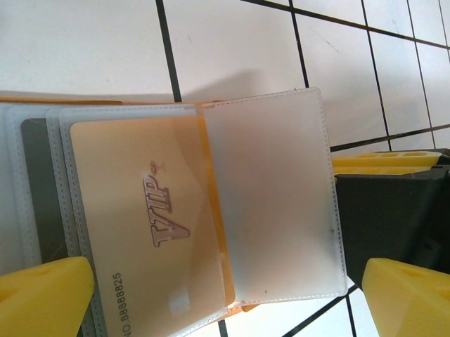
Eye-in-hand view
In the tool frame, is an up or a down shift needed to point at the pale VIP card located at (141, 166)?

Shift up.

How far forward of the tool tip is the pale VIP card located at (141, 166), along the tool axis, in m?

Around 0.025 m forward.

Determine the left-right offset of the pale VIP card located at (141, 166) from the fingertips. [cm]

Around 3.2 cm left.

